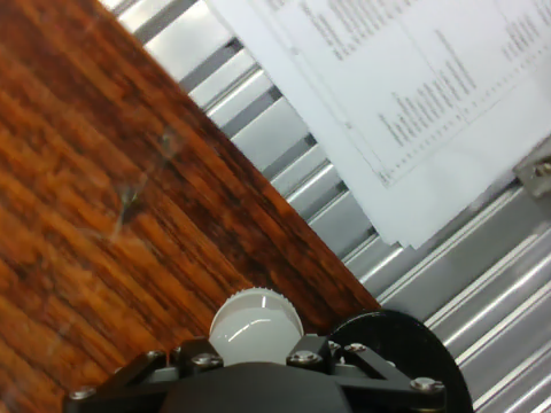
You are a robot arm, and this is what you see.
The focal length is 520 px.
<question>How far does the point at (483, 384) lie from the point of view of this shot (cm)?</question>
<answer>About 40.1 centimeters.</answer>
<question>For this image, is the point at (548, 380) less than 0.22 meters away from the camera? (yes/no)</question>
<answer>No.</answer>
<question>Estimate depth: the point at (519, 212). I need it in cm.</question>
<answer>About 38.4 centimeters.</answer>
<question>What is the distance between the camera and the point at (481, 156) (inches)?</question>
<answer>About 14.5 inches.</answer>
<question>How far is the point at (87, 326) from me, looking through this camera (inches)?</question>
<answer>About 13.6 inches.</answer>
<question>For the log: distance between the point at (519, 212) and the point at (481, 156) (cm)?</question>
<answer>About 5.4 centimeters.</answer>
